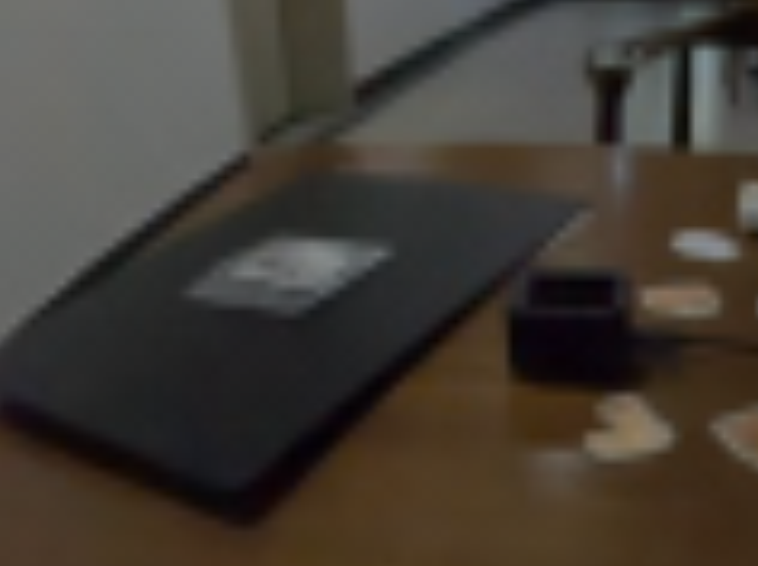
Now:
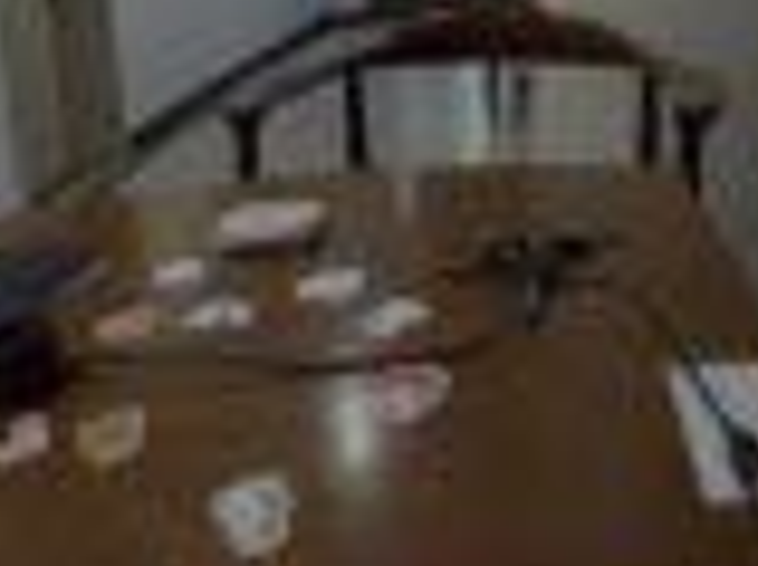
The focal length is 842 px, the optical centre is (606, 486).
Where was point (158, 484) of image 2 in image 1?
out of view
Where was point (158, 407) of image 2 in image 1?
out of view
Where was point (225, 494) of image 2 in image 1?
out of view
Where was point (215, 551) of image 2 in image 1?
out of view
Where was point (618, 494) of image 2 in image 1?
out of view
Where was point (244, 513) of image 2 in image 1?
out of view
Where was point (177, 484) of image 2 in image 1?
out of view
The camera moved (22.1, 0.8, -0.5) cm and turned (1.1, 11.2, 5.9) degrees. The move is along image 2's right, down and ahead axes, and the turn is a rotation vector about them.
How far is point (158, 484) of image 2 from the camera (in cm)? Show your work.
Match in image 1: out of view, so can't triangulate
Depth ≈ 30.9 cm
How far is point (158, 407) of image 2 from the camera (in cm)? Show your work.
Match in image 1: out of view, so can't triangulate
Depth ≈ 35.3 cm
